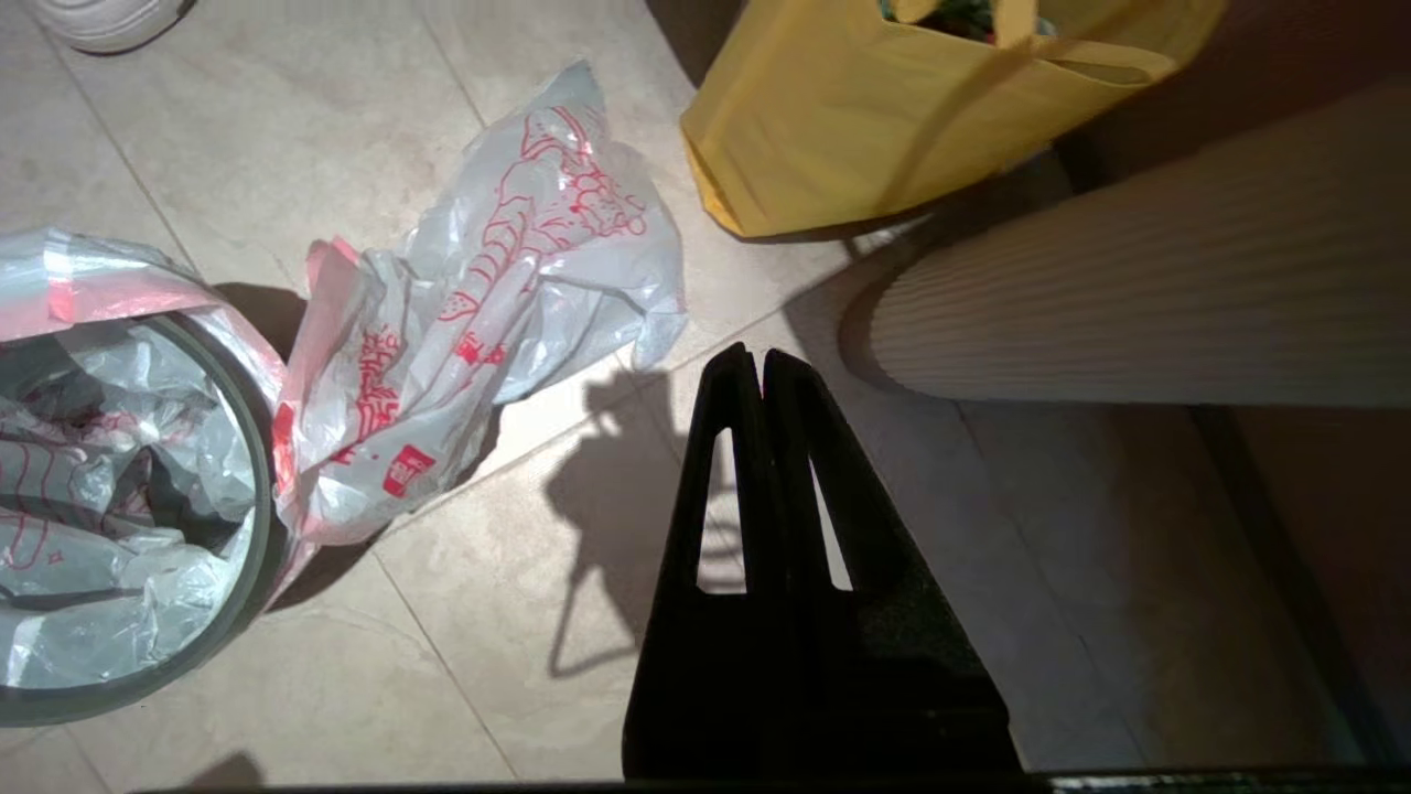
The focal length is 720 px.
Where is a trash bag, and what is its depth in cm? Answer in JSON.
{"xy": [129, 492], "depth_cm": 56.0}
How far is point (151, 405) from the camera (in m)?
0.581
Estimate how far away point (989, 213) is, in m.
0.833
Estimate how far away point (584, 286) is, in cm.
60.2
